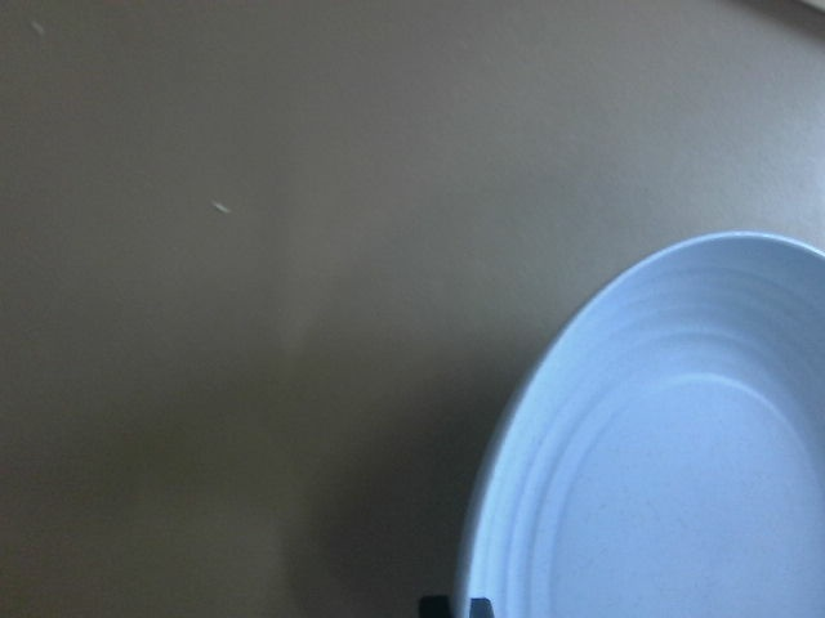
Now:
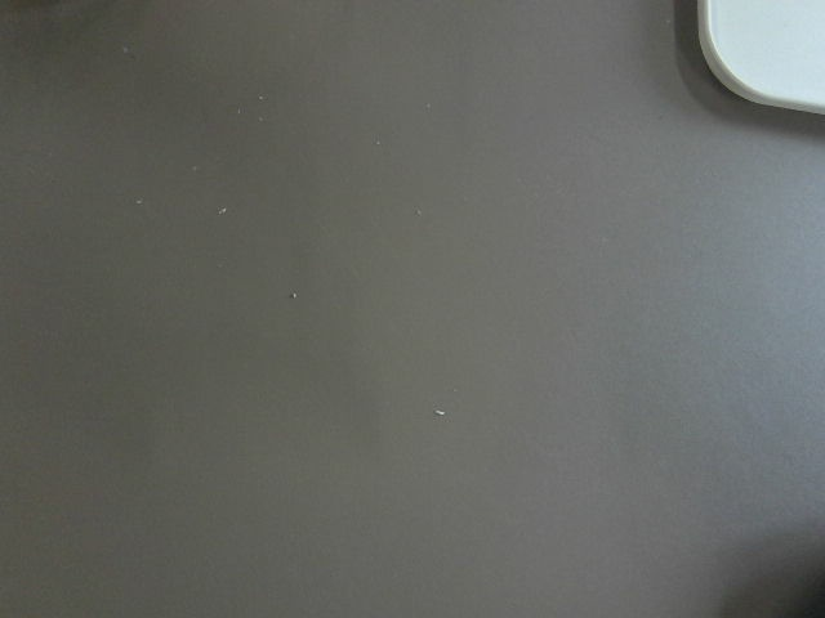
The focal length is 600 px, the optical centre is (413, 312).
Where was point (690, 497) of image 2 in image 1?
hidden
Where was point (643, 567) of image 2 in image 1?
hidden
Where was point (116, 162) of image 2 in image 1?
out of view
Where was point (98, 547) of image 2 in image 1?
out of view
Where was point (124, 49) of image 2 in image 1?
out of view
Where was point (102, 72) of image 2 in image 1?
out of view
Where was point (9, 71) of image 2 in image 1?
out of view
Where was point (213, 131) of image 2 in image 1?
out of view
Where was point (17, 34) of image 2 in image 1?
out of view
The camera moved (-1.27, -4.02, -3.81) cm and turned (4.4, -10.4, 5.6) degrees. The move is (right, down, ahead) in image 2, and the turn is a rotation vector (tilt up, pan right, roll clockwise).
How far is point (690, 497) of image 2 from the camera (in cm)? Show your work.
Match in image 1: hidden, so can't triangulate
Depth by eye ≈ 26.1 cm
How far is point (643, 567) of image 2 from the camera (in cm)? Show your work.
Match in image 1: hidden, so can't triangulate
Depth by eye ≈ 25.3 cm
